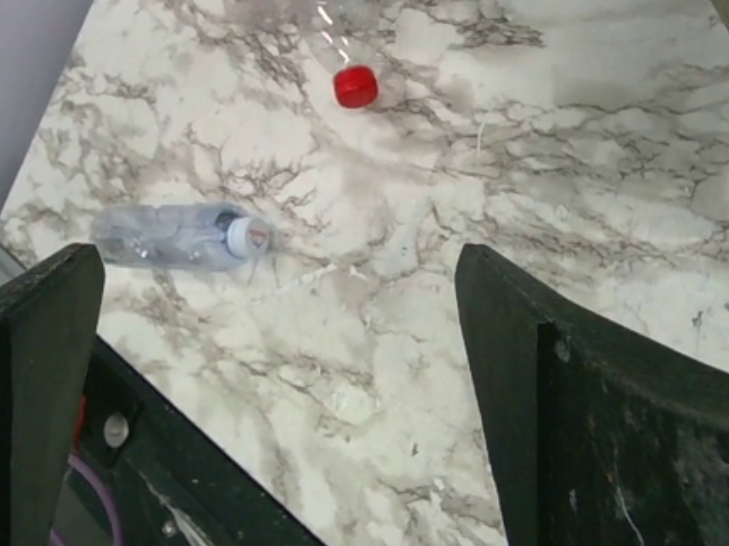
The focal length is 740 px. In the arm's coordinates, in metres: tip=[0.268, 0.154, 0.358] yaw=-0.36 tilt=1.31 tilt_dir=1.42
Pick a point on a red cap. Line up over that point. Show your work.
Red cap: pixel (355, 83)
Where the gripper would land: (663, 368)
Gap right in the picture ~ -0.167 m
Gap up in the picture ~ 0.208 m
Picture right, in the arm's axes = (cos(yaw), sin(yaw)) = (cos(-0.36), sin(-0.36)) = (0.936, -0.352)
Picture up, in the arm's axes = (-sin(yaw), cos(yaw)) = (0.352, 0.936)
Move = gap right * picture right + gap up * picture up = -0.167 * (0.936, -0.352) + 0.208 * (0.352, 0.936) = (-0.083, 0.253) m
New position = tip + move = (0.268, 0.154) + (-0.083, 0.253) = (0.185, 0.407) m
Length of the move = sqrt((-0.083)**2 + 0.253**2) = 0.266 m
Lined up before moving (within 0.02 m)? 0.266 >= 0.02, so no
